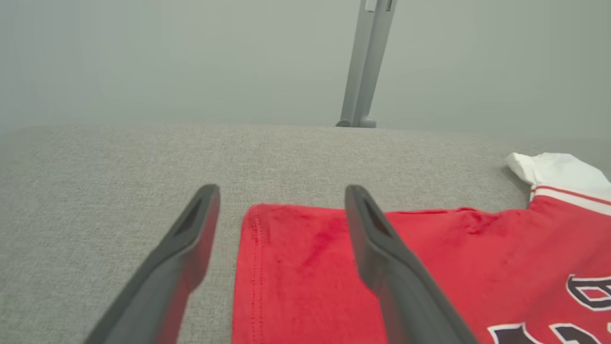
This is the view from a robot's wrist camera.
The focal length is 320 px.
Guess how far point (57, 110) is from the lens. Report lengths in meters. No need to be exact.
around 0.64 meters
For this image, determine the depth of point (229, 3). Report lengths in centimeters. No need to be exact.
around 58 centimeters
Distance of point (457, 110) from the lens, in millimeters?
around 777 millimeters
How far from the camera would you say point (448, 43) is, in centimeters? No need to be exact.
around 69 centimeters
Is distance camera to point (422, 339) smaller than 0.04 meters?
no
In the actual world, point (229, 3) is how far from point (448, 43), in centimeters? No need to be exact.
around 45 centimeters
